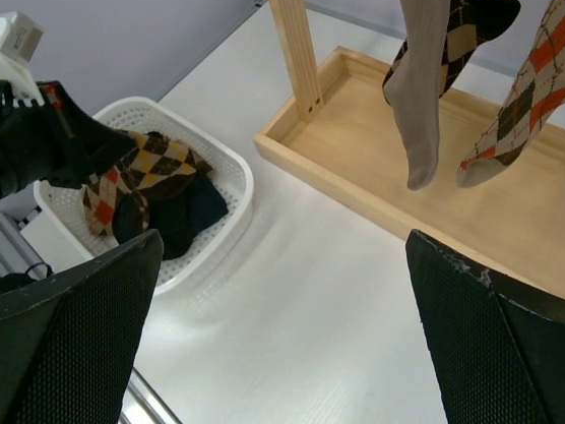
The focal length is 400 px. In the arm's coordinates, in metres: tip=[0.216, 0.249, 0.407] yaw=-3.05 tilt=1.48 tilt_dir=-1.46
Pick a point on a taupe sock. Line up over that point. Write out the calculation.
Taupe sock: at (411, 91)
Spot straight below the gripper: (350, 386)
Offset right in the picture ≈ 0.090 m
Offset up in the picture ≈ 0.212 m
Picture right, in the arm's axes = (cos(yaw), sin(yaw)) = (cos(-3.05), sin(-3.05)) = (-0.996, -0.091)
Picture up, in the arm's axes = (-sin(yaw), cos(yaw)) = (0.091, -0.996)
Move = offset right * picture right + offset up * picture up = 0.090 * (-0.996, -0.091) + 0.212 * (0.091, -0.996) = (-0.070, -0.219) m
Goal = tip + move = (0.216, 0.249) + (-0.070, -0.219) = (0.146, 0.030) m
Distance to move = sqrt((-0.070)^2 + (-0.219)^2) = 0.230 m
Already lined up (within 0.02 m)? 0.230 >= 0.02, so no
